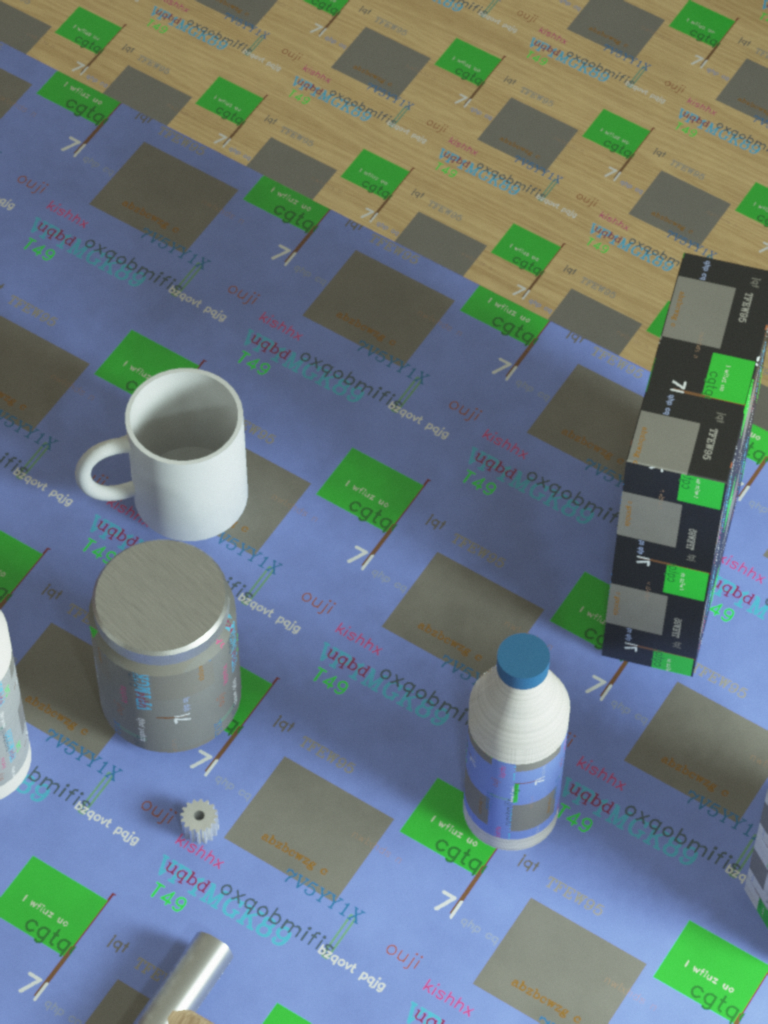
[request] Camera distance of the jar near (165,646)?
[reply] 1.82m
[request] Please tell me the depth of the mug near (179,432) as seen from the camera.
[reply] 2.02m
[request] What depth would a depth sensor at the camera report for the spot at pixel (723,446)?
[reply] 1.77m
